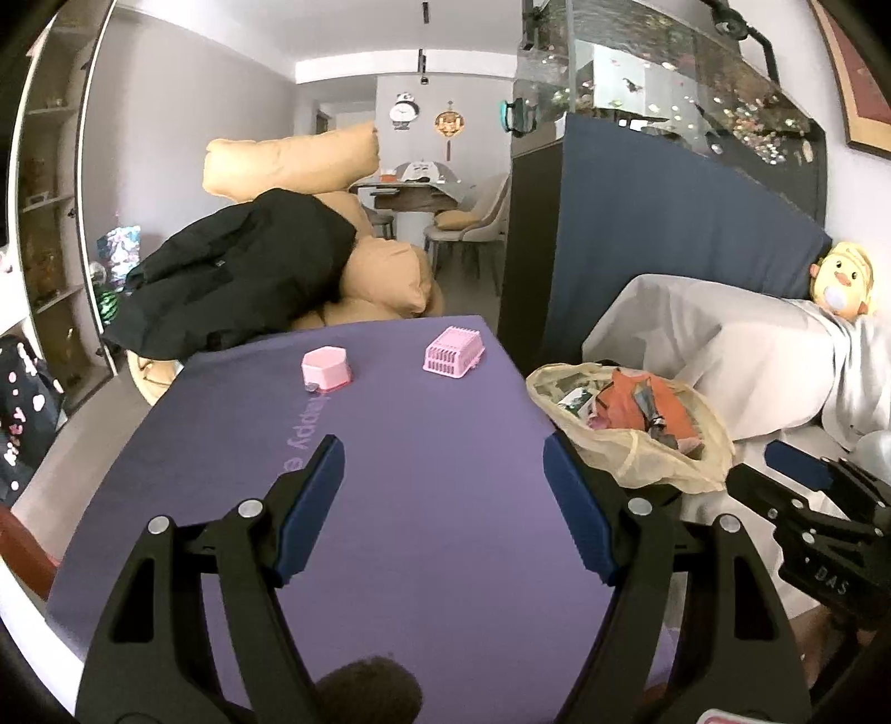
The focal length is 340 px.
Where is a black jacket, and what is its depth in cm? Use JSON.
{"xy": [227, 305], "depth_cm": 52.5}
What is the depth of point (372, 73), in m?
3.166
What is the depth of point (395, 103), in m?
3.451
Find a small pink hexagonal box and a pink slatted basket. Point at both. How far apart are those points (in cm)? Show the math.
Small pink hexagonal box: pixel (326, 368), depth ~ 40.6 cm
Pink slatted basket: pixel (456, 350), depth ~ 43.3 cm
Gap in the image plane ~ 16.2 cm
Depth gap = 43.3 - 40.6 = 2.7 cm
Total distance = sqrt(gap in the image plane**2 + depth gap**2) = sqrt(16.2**2 + 2.7**2) = 16.4 cm
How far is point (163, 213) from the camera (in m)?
1.637
